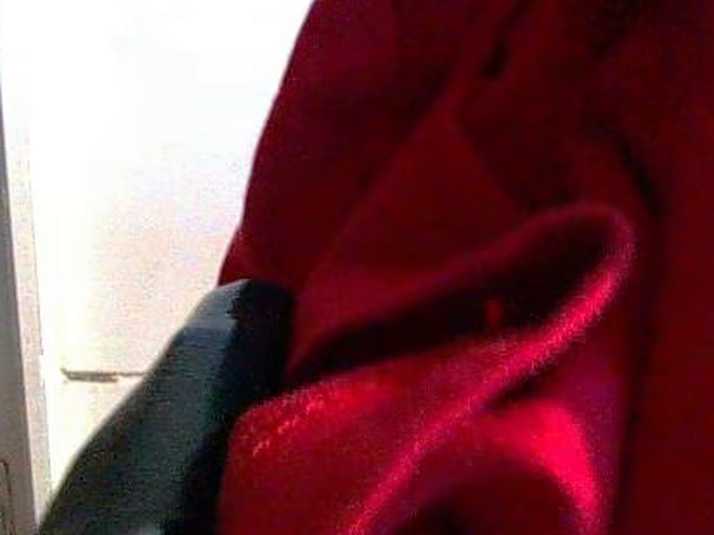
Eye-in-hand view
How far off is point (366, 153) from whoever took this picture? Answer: ~3.4 in
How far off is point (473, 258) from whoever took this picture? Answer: ~2.5 in
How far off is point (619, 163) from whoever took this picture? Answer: ~2.6 in
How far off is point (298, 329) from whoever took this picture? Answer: ~3.0 in
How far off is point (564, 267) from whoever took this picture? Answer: ~2.4 in
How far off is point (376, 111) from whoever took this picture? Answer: ~3.3 in
